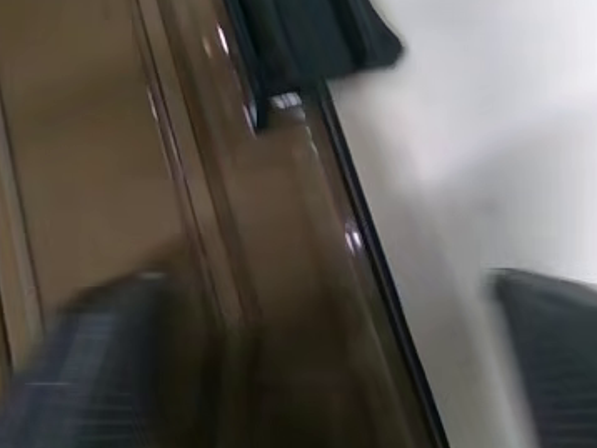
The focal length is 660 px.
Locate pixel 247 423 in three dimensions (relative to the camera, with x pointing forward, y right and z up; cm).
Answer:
(8.6, -0.7, -2.7)

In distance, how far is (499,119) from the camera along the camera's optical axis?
0.433ft

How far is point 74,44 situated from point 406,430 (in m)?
0.077

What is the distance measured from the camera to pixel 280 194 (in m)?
0.101

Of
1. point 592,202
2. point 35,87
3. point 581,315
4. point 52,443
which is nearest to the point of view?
point 52,443

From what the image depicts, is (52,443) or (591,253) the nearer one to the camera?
(52,443)

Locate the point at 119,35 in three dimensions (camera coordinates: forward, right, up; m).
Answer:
(0.106, -0.029, 0.031)

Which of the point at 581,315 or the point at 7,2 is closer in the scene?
the point at 581,315

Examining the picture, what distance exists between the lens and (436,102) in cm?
13.2

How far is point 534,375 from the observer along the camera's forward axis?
8.2 centimetres

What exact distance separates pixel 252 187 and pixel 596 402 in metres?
0.054

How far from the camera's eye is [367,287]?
0.315 ft

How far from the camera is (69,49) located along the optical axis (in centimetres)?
10.4

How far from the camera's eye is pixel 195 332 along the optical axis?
9.2 centimetres

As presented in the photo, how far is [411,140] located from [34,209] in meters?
0.071

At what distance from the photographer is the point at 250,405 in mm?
88

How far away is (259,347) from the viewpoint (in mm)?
91

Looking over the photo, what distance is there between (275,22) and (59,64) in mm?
35

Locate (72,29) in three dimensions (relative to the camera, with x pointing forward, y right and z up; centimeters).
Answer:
(10.5, -3.7, 3.2)

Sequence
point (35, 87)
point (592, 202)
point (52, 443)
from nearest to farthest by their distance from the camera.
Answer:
point (52, 443), point (35, 87), point (592, 202)

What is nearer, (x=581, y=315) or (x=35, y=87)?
(x=581, y=315)

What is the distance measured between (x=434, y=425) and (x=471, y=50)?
7.9 cm
